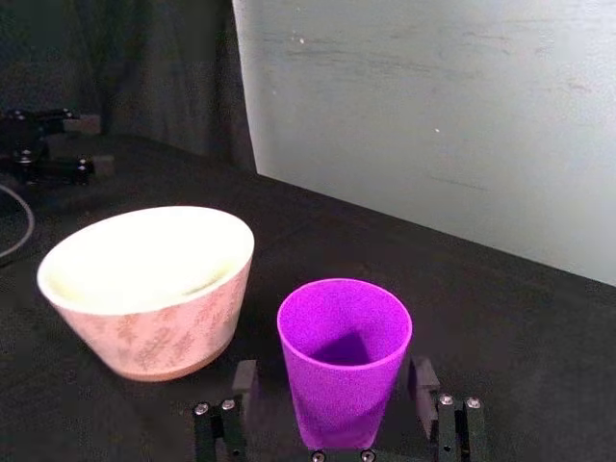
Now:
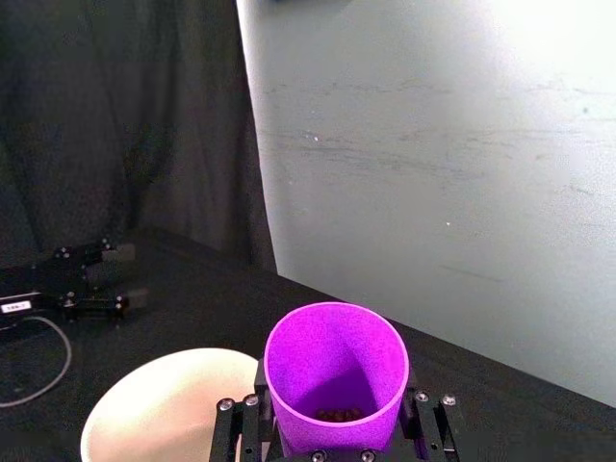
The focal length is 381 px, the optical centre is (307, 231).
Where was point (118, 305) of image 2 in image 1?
[82, 167]
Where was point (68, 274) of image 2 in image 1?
[24, 135]
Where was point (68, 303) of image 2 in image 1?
[24, 160]
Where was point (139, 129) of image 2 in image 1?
[106, 21]
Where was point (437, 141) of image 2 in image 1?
[431, 38]
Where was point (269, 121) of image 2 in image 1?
[252, 23]
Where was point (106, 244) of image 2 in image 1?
[67, 113]
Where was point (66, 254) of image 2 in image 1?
[21, 116]
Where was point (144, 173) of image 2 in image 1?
[115, 74]
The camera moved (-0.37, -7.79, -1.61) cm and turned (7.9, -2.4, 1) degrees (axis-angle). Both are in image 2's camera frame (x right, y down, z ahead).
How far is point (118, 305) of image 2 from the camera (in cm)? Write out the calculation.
Same point in image 1: (82, 167)
Lens distortion: small
With the camera's turn undone = (82, 167) rotated by (-7.9, 2.4, -1) degrees = (105, 225)
Parallax in y = 225 - 305 = -80 px
Pixels from centre = 225 - 231 = -6 px
Depth = (focal length * move down - pixels from centre * move ahead) / parallax = (381 * (-7.79) - (-6) * (-1.61)) / (-80) = (-2967.99 - 9.66) / (-80) = -2977.65 / (-80) = 37.2 cm
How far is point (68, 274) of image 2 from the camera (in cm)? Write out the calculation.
Same point in image 1: (24, 135)
Lens distortion: small
With the camera's turn undone = (24, 135) rotated by (-7.9, 2.4, -1) degrees = (53, 196)
Parallax in y = 196 - 274 = -78 px
Pixels from centre = 196 - 231 = -35 px
Depth = (focal length * move down - pixels from centre * move ahead) / parallax = (381 * (-7.79) - (-35) * (-1.61)) / (-78) = (-2967.99 - 56.35) / (-78) = -3024.34 / (-78) = 38.8 cm
